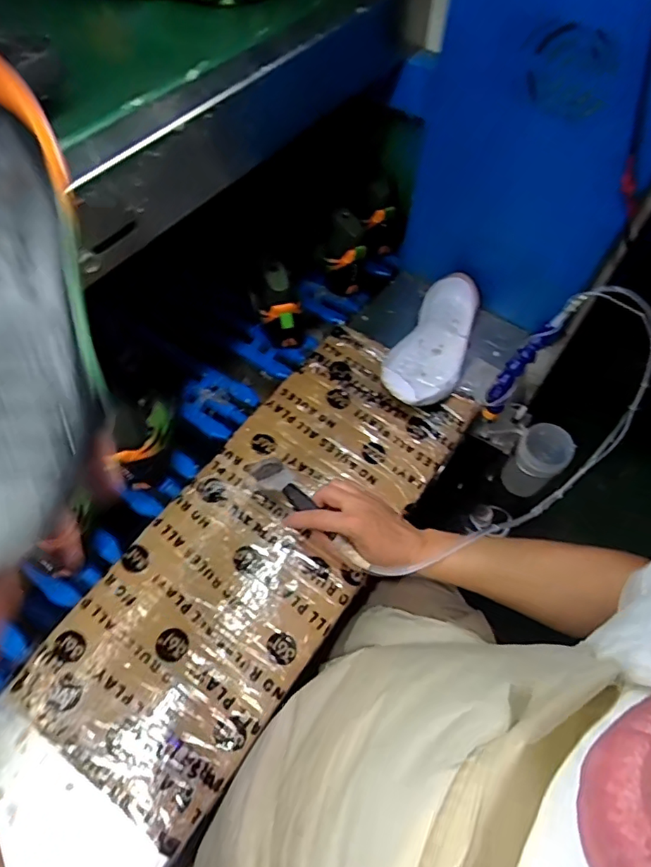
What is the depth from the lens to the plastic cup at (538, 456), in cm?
81.4
